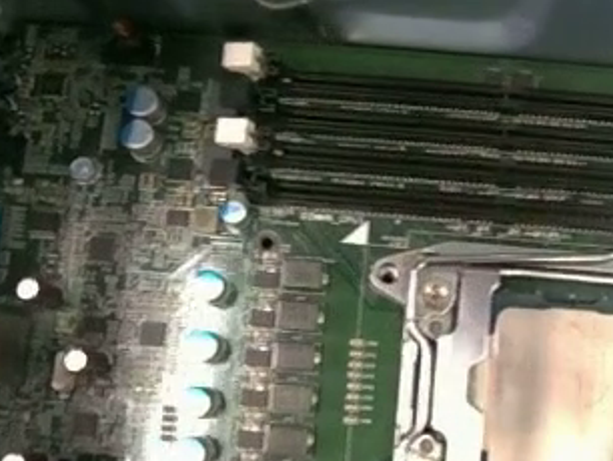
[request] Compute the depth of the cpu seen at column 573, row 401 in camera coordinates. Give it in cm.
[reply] 18.5 cm
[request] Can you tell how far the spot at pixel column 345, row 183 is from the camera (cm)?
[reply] 21.0 cm
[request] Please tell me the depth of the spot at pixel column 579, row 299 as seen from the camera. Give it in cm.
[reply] 19.6 cm
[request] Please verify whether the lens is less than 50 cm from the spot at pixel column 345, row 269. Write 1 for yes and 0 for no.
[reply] 1
